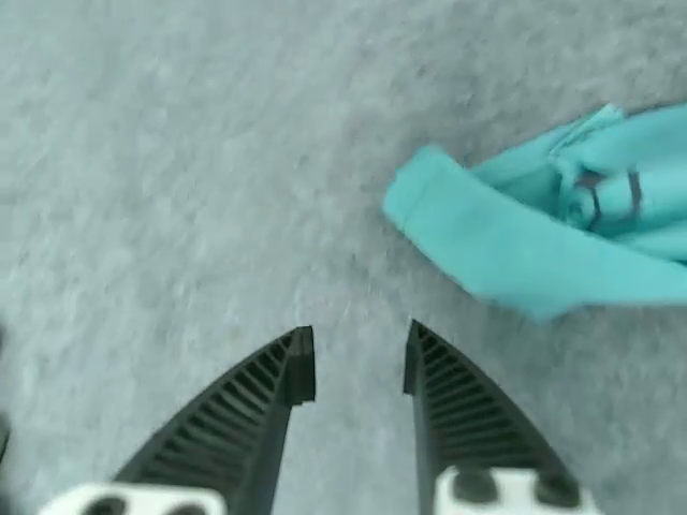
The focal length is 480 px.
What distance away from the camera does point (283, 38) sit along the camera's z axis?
282 mm

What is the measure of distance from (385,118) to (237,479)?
22.5cm

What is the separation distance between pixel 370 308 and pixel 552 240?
0.101 m

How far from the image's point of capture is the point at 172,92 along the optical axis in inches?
11.26

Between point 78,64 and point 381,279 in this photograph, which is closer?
point 381,279

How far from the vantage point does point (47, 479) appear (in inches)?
10.44

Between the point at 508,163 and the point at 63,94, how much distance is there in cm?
26.2

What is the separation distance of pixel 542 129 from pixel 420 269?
0.099m

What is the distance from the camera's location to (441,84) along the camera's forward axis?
268 millimetres

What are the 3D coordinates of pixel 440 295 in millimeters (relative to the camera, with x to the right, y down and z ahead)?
(52, 19, 253)

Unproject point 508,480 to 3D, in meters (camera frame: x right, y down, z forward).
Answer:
(0.026, 0.035, 0.076)

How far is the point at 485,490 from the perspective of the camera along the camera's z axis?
0.241 ft

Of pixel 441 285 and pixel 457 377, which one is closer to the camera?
pixel 457 377

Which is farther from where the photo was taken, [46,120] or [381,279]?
[46,120]

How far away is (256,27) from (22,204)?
0.569 feet

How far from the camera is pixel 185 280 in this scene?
0.270 metres

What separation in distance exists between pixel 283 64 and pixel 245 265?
0.118 m

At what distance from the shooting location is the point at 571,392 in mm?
241

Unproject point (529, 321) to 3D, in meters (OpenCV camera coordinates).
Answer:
(0.096, 0.032, 0.248)

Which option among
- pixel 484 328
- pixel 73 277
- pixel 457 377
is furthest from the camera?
pixel 73 277

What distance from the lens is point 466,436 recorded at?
8.9cm

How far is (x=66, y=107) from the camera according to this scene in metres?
0.292

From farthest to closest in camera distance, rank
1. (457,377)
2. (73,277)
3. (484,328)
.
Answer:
1. (73,277)
2. (484,328)
3. (457,377)
